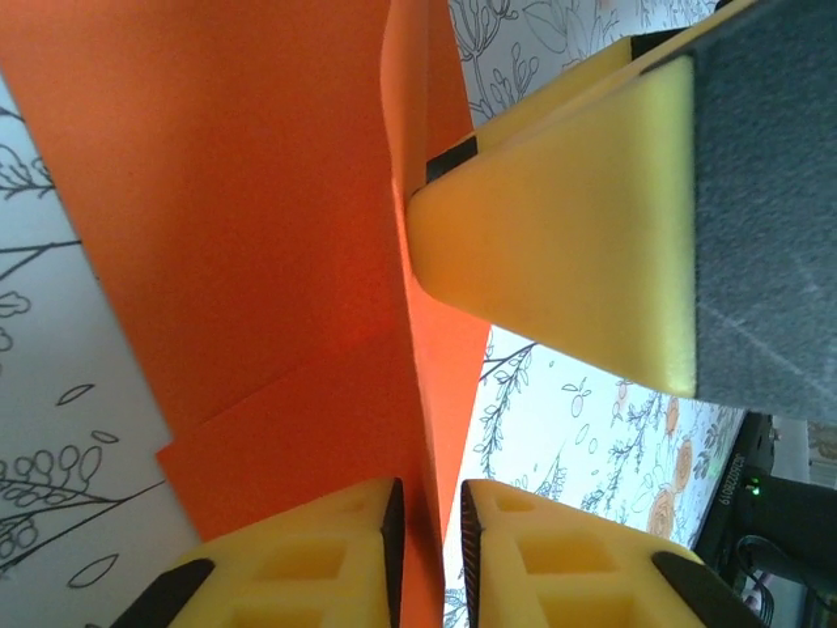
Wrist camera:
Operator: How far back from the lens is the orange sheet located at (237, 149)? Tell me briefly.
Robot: Maybe 0.089 m.
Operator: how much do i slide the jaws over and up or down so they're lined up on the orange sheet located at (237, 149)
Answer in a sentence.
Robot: I'd say 0.034 m to the left and 0.059 m up.
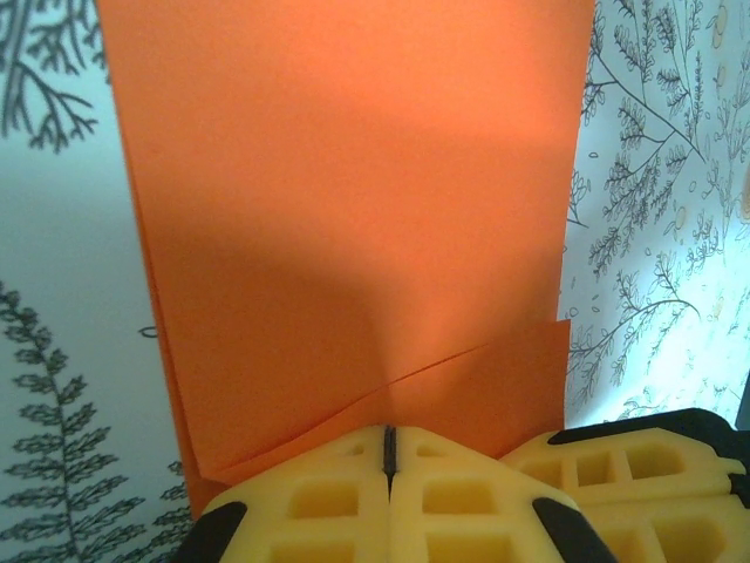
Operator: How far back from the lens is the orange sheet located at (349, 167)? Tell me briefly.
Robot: Maybe 0.074 m.
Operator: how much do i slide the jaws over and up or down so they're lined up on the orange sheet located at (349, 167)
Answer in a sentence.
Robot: I'd say 0.007 m to the left and 0.056 m up.
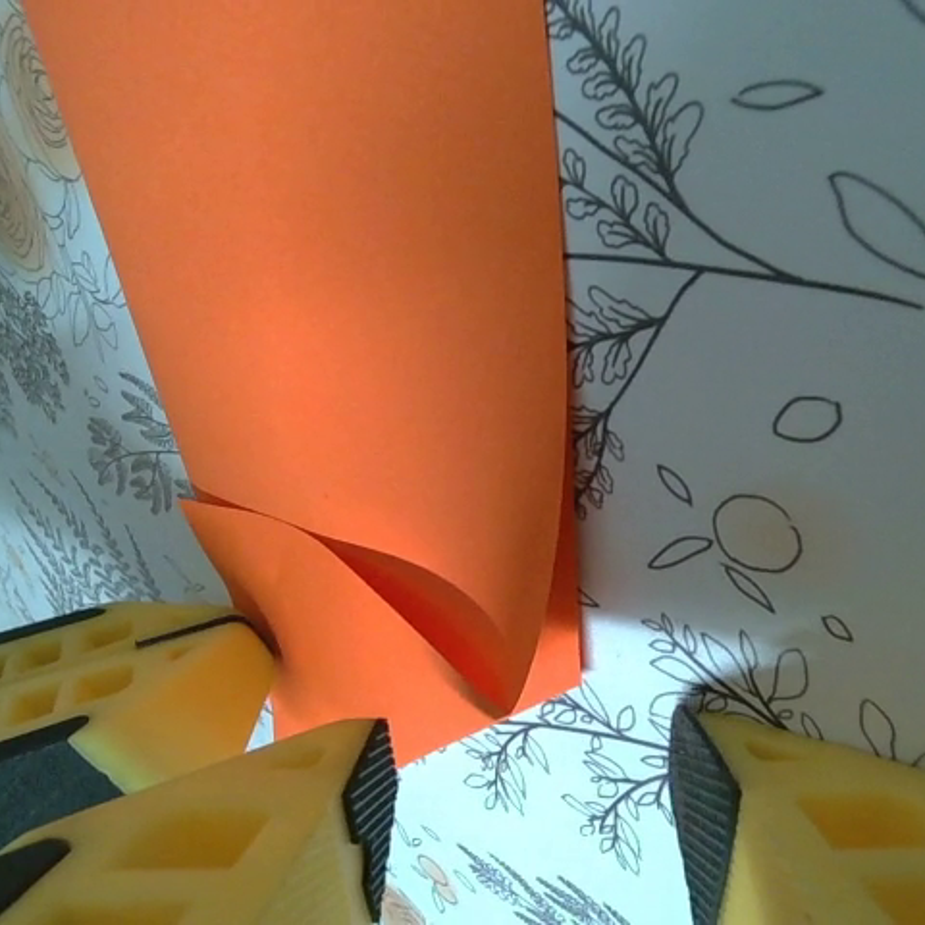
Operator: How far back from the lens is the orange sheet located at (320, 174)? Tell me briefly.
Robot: Maybe 0.086 m.
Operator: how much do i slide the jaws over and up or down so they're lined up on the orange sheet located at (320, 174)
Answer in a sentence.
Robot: I'd say 0.025 m to the left and 0.065 m up.
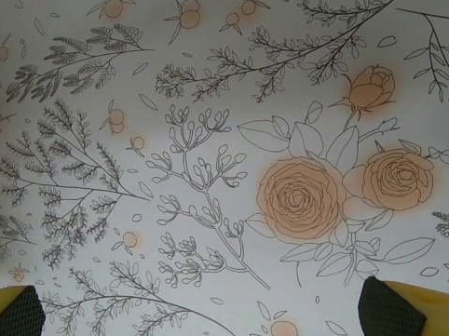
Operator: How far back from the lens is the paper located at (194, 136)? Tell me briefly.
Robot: Maybe 0.187 m.
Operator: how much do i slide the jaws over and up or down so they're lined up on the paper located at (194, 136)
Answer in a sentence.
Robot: I'd say 0.002 m to the left and 0.005 m up.
